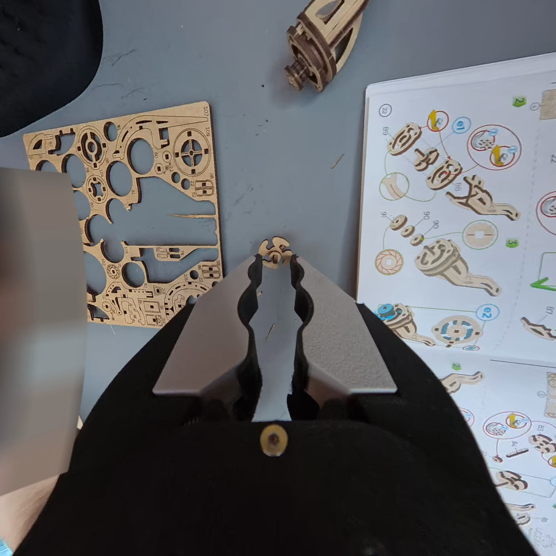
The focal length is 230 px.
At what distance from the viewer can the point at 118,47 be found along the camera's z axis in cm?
16.2

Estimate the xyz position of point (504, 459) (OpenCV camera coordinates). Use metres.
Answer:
(0.146, 0.117, 0.150)

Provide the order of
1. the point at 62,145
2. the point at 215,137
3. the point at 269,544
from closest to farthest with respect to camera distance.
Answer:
the point at 269,544
the point at 215,137
the point at 62,145

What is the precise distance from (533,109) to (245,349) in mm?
170

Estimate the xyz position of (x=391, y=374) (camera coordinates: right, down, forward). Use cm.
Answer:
(3.3, 2.8, 6.8)

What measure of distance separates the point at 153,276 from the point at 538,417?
280 millimetres

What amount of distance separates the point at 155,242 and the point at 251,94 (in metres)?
0.129

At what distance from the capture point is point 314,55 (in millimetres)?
111

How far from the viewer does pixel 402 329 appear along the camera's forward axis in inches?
5.63

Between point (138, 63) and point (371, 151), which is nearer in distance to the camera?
point (371, 151)

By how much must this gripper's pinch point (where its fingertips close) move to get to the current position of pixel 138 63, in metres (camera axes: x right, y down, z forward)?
(-0.095, -0.135, 0.008)

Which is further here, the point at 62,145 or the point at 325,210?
the point at 62,145

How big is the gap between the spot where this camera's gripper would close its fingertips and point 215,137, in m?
0.092

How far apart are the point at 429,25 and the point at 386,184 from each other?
0.251 feet

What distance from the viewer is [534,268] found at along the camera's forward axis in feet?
0.377

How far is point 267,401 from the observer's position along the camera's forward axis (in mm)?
200

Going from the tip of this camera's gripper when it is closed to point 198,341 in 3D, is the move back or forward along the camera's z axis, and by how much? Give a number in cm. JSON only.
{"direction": "back", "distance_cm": 7.5}

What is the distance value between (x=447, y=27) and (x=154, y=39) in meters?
0.173

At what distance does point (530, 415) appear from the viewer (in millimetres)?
138

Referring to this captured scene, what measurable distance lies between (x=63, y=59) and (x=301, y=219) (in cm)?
19.5

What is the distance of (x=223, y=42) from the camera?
0.144 metres

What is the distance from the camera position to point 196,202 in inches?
6.84

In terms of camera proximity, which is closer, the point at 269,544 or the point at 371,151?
the point at 269,544

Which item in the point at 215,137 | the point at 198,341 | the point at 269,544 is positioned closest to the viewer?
the point at 269,544

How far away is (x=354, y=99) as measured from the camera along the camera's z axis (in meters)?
0.132

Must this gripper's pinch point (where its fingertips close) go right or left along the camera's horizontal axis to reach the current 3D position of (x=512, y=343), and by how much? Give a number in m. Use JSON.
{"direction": "right", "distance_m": 0.131}

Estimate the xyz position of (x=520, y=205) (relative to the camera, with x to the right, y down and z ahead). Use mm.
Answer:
(119, -35, 114)
